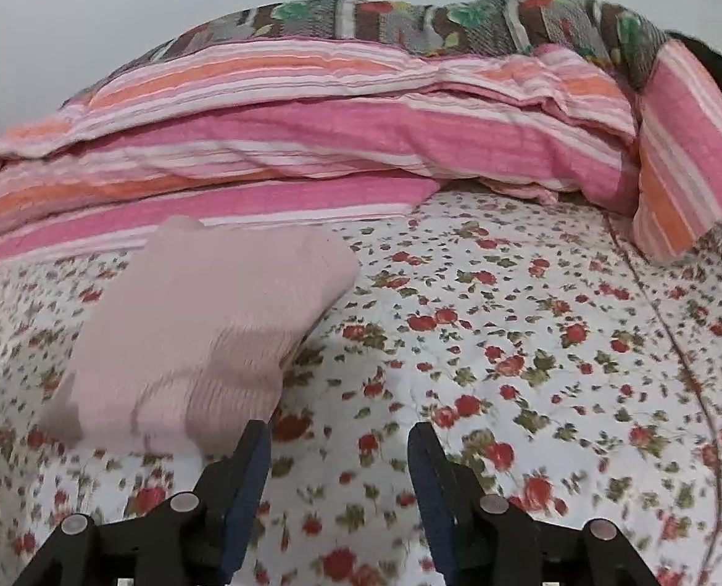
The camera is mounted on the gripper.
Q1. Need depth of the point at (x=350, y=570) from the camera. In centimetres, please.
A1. Close to 15.7 cm.

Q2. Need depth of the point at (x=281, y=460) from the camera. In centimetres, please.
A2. Close to 20.4 cm.

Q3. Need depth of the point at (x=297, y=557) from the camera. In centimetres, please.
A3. Close to 16.1 cm.

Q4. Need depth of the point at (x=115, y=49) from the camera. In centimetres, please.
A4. Close to 56.1 cm.

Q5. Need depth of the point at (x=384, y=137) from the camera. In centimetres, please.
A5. Close to 43.6 cm.

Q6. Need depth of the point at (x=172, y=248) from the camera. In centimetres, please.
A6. Close to 33.9 cm.

